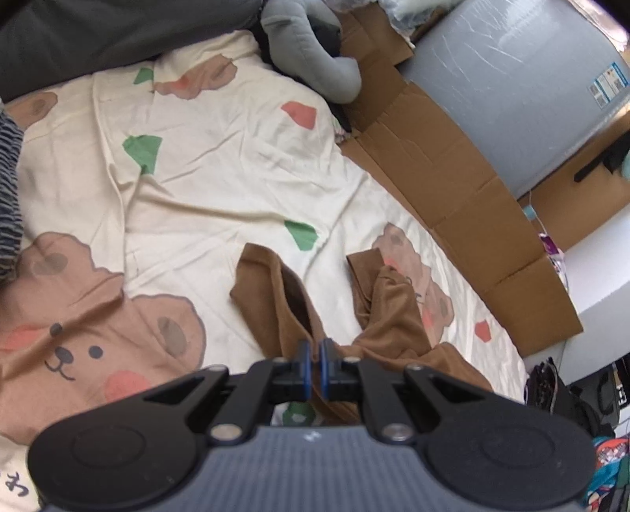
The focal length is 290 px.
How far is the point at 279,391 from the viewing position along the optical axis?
9.2 cm

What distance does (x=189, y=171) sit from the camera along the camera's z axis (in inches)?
11.23

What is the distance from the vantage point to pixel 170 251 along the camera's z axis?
0.241m

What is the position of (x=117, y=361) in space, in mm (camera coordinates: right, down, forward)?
(-144, 64, 172)

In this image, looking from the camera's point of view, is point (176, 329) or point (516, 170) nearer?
point (176, 329)

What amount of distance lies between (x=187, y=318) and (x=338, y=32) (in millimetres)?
654

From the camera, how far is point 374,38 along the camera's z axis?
0.486 meters

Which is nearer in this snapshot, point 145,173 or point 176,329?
point 176,329

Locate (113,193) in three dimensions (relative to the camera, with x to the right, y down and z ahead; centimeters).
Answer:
(-18.9, -7.7, 22.0)

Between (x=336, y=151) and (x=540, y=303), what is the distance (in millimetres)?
554

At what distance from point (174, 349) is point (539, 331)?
0.727 metres

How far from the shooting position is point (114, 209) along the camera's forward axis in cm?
21.8

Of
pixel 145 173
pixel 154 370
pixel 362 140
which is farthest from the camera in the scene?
pixel 362 140

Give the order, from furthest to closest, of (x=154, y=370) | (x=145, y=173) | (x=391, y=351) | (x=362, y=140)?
(x=362, y=140), (x=391, y=351), (x=145, y=173), (x=154, y=370)

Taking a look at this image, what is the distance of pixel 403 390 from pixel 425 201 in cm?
62.0

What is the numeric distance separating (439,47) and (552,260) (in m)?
0.571

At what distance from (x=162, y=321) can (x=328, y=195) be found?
28.8 centimetres

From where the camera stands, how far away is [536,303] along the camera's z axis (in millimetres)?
514

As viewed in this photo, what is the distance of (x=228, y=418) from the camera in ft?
0.204

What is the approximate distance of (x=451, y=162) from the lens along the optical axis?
554 millimetres

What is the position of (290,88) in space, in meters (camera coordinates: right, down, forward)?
(-0.037, -0.308, 0.410)

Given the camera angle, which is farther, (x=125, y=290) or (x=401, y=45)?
(x=401, y=45)

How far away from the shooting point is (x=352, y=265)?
349 mm
